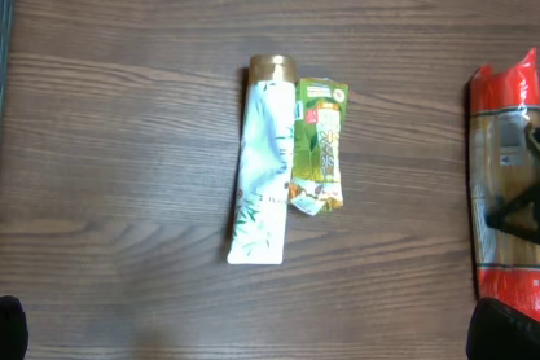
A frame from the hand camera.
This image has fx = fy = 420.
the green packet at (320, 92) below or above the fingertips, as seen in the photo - above
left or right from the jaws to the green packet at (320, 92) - right
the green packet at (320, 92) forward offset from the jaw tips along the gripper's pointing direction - 35.4 cm
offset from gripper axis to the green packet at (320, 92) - right by 8.2 cm, down by 4.5 cm
